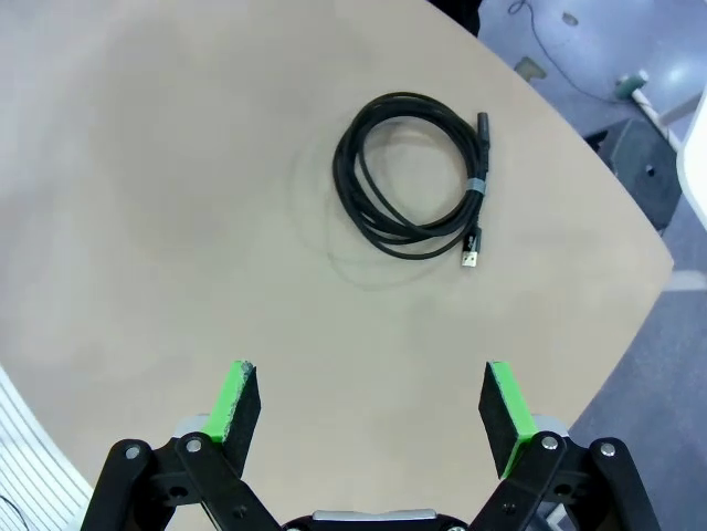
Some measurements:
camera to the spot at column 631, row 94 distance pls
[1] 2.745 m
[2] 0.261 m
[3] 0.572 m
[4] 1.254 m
[4]
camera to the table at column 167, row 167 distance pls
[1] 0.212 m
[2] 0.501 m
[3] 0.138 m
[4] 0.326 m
[4]
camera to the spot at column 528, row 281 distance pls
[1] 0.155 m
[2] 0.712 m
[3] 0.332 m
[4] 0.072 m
[3]
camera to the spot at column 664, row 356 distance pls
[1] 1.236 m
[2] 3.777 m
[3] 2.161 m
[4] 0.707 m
[1]
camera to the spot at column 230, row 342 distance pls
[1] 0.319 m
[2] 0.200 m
[1]
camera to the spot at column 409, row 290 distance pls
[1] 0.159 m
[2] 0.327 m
[2]
